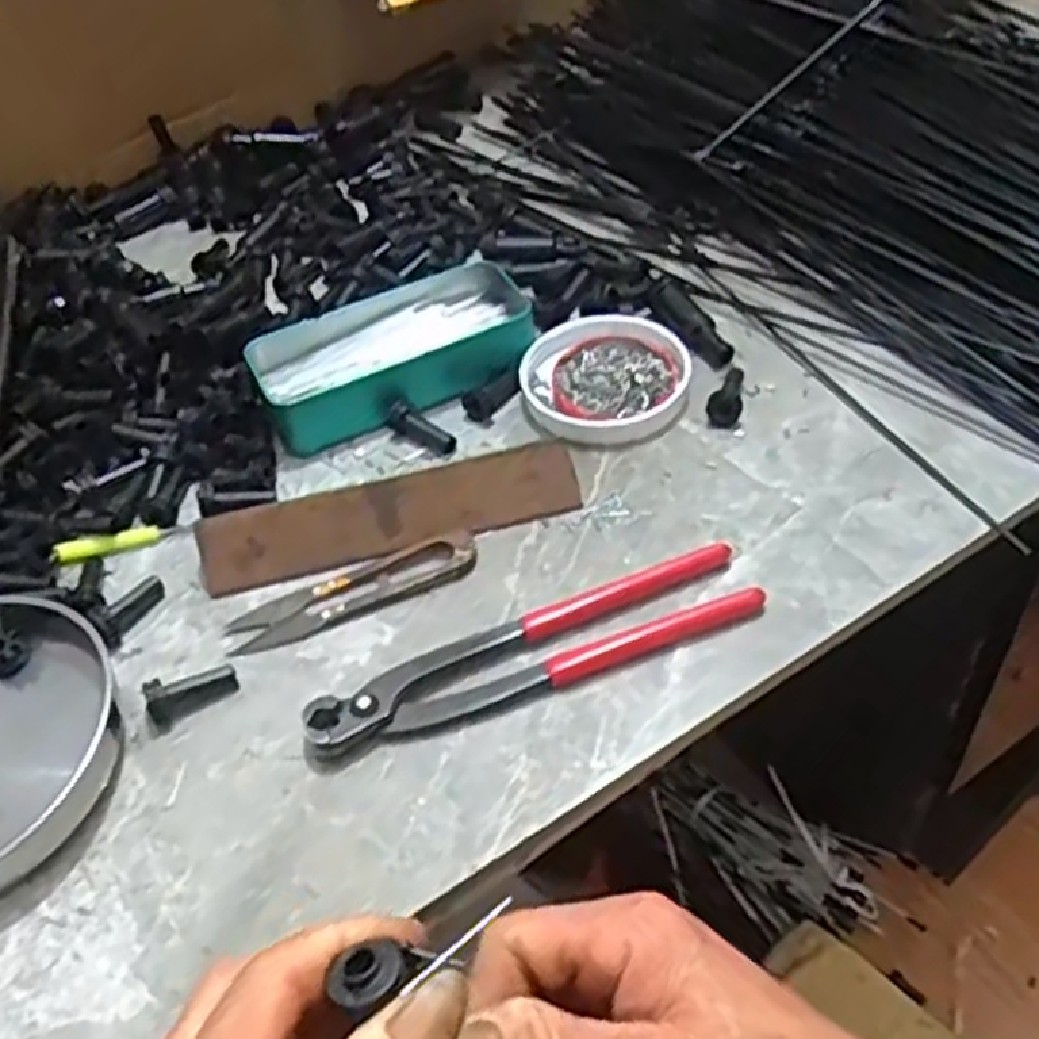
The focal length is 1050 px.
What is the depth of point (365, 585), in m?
0.48
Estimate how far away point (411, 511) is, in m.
0.50
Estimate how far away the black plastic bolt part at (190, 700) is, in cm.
44.7
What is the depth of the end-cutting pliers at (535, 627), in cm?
44.5
